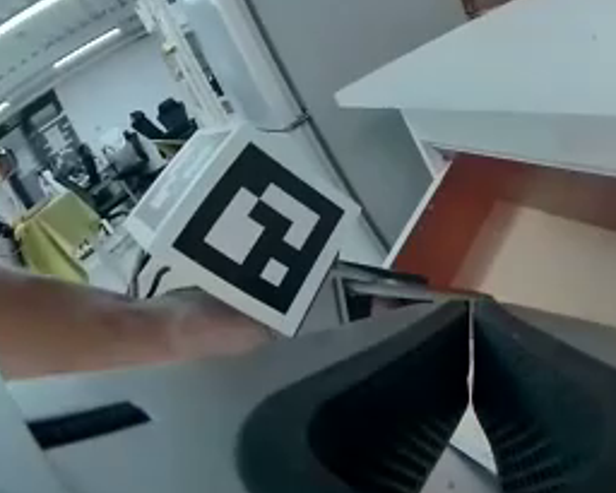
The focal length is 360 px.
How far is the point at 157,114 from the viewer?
17.307 ft

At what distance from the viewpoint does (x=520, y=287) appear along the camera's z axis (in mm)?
345

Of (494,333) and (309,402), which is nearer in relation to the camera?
(309,402)

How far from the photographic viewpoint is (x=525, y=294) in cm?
33.7

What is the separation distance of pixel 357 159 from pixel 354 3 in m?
0.326

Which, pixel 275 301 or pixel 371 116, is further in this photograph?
pixel 371 116

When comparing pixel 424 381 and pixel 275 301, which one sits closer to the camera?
pixel 424 381

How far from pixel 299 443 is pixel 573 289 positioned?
0.330m

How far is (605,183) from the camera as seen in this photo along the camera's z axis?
0.227m

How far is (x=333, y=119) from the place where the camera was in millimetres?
715

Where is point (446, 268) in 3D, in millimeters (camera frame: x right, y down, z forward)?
(163, 32, 437)

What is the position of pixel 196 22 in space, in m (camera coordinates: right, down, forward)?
(-0.321, -0.521, 0.864)

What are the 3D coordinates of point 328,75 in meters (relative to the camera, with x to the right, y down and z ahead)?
(0.022, -0.325, 0.682)

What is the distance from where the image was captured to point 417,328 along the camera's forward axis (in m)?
0.096

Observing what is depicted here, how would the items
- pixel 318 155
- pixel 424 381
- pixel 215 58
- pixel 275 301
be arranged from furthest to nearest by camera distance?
pixel 215 58 → pixel 318 155 → pixel 275 301 → pixel 424 381

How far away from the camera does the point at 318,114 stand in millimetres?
702

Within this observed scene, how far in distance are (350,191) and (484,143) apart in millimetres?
501

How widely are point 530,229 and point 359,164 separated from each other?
1.490 feet

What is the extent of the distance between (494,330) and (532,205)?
33.7 centimetres

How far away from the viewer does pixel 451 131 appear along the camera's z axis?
31.4 centimetres

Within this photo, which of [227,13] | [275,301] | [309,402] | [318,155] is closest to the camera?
[309,402]

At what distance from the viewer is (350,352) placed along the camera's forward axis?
0.086 m

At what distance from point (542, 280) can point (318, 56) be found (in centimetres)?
57.3
